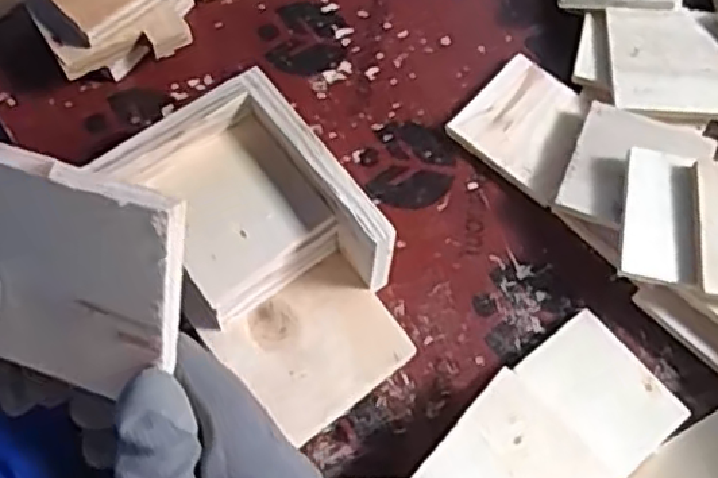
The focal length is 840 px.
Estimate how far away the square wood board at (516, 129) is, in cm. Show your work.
Opposite edges: (447, 122), (553, 202)
Real span ≈ 9.8 cm
Span in the image = √((553 − 447)² + (202 − 122)²) = 133 px
Depth = focal length × real span / span in the image = 840 × 9.8 / 133 = 61.9 cm
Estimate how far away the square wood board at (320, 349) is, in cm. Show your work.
Opposite edges: (253, 394), (376, 293)
Real span ≈ 10.0 cm
Span in the image = √((376 − 253)² + (394 − 293)²) = 159 px
Depth = focal length × real span / span in the image = 840 × 10.0 / 159 = 52.8 cm
